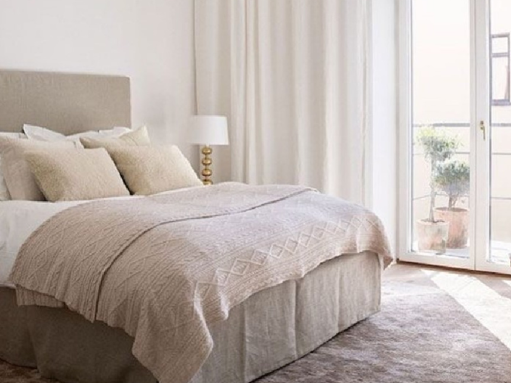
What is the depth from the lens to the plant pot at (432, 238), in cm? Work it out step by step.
Opposite edges: (435, 219), (435, 254)
Actual size across the view: about 25.5 cm
Size in pixels = 254 - 219 = 35 px
Focal length: about 650 px
Depth = focal length * actual size / size in pixels = 650 * 25.5 / 35 = 473.6 cm
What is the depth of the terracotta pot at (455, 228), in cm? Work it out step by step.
Opposite edges: (453, 206), (453, 249)
Actual size across the view: about 30.6 cm
Size in pixels = 249 - 206 = 43 px
Depth = focal length * actual size / size in pixels = 650 * 30.6 / 43 = 462.6 cm
